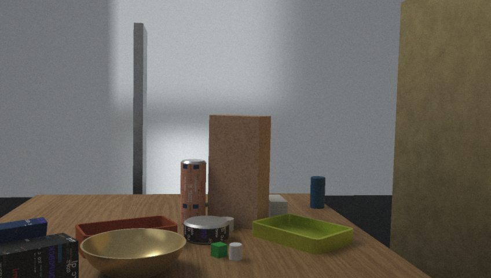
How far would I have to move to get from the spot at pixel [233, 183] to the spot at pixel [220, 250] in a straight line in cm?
roughly 21.3 centimeters

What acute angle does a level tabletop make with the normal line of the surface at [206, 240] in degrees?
roughly 0 deg

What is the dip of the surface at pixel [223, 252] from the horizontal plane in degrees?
roughly 90 deg

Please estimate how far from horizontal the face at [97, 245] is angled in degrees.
roughly 60 deg

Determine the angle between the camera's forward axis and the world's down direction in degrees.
roughly 86 deg

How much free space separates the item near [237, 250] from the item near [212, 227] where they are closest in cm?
roughly 7.2 centimeters

